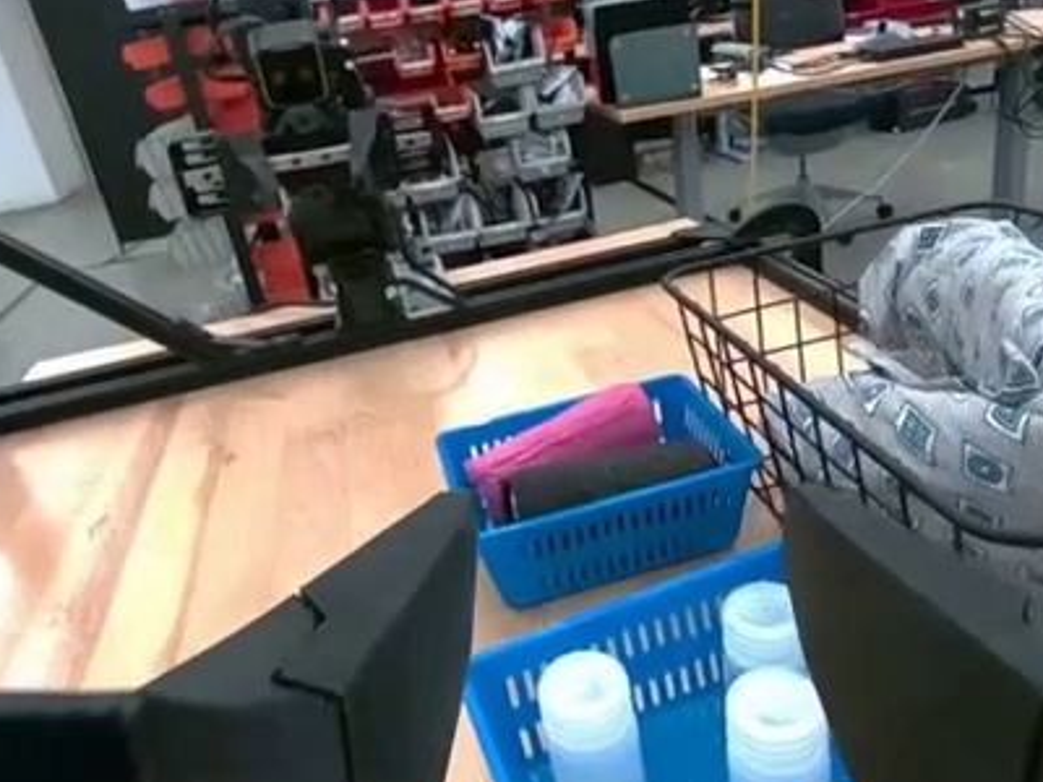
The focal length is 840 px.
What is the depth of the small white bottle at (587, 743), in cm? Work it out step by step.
Real span ≈ 3.2 cm
Opposite edges: (548, 751), (637, 734)
Span in pixels = √((637 - 548)² + (751 - 734)²) = 91 px
Distance = focal length · real span / span in pixels = 840 · 3.2 / 91 = 29.5 cm
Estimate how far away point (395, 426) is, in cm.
63.7
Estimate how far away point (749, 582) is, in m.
0.35
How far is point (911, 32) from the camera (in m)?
2.69
